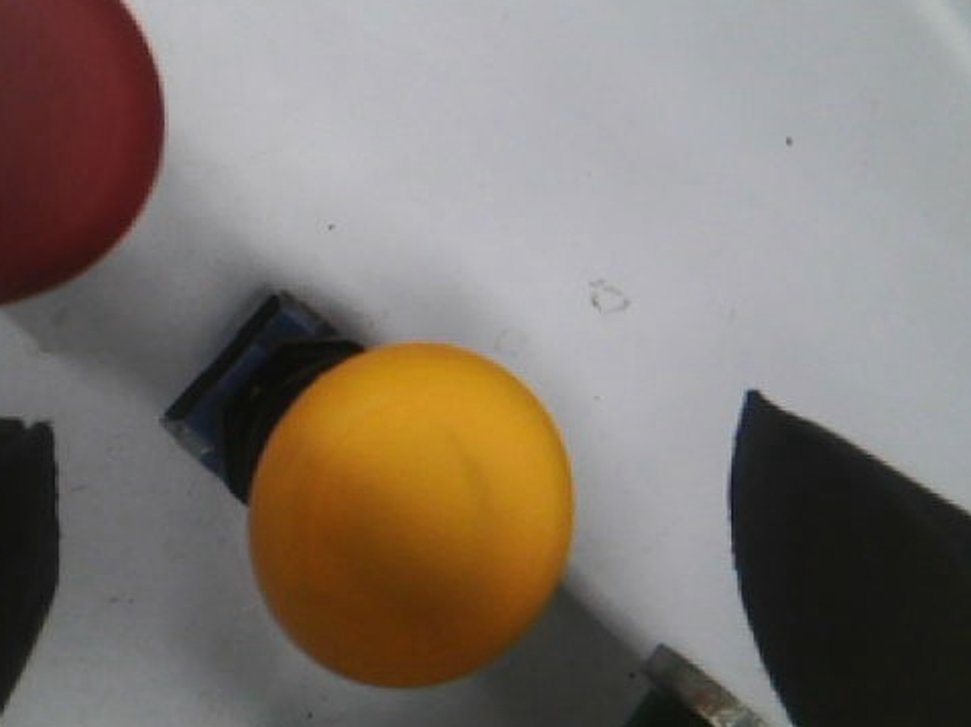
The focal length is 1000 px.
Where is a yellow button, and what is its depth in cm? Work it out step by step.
Pixel: (411, 490)
Opposite edges: (411, 344), (411, 685)
Size in the image = 685 - 344 = 341 px
Real size: about 3.7 cm
Distance = focal length * real size / size in the image = 1000 * 3.7 / 341 = 10.9 cm
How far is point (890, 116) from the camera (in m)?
0.225
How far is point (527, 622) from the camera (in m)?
0.116
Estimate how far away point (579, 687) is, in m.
0.199
